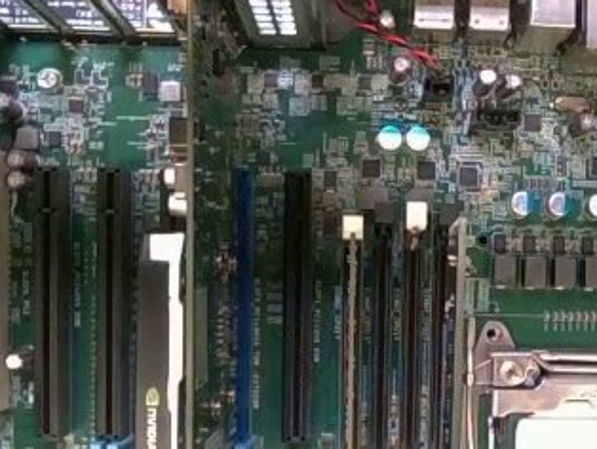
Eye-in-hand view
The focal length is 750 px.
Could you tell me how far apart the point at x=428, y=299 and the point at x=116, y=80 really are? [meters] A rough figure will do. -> About 0.13 meters.
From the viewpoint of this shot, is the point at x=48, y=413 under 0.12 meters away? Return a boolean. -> False
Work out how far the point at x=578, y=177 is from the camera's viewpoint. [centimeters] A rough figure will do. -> About 25 centimeters.
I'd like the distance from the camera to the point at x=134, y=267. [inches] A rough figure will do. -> About 10 inches.
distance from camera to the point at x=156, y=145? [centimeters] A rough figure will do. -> About 26 centimeters.
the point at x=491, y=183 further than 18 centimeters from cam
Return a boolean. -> True
